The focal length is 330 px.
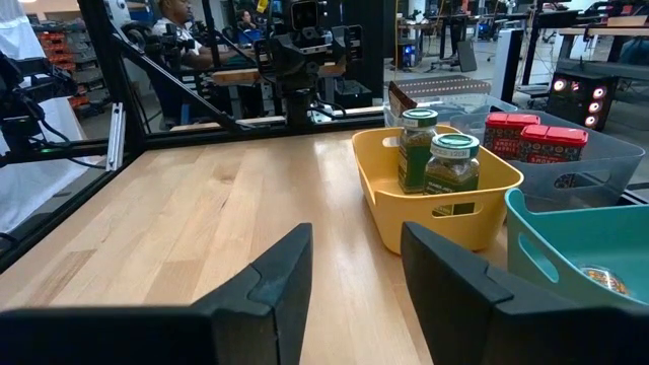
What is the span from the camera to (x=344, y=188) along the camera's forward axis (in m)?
0.503

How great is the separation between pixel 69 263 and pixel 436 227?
1.396 feet

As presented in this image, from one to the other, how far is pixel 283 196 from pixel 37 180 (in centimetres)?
239.7

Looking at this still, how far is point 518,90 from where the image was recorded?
317.3 cm

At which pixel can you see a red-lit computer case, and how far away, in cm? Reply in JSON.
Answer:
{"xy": [578, 85], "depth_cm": 264.3}

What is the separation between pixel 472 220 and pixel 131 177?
0.595 m

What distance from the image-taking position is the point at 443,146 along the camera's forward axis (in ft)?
1.062

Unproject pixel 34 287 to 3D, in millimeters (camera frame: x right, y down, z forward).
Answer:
(-313, 115, 357)

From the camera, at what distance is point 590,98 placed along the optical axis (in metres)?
2.591

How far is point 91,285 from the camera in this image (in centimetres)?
35.2

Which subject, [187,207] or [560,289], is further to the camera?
[187,207]

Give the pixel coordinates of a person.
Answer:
(179,22)

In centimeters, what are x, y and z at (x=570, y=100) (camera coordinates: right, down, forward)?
(209.6, -68.7, 272.9)

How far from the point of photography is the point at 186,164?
0.658 m

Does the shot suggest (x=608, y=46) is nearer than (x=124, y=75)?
No

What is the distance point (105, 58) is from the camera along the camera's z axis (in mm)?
638

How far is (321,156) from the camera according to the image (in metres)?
0.630

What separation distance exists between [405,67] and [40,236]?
4.649 metres

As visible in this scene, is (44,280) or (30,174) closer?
(44,280)
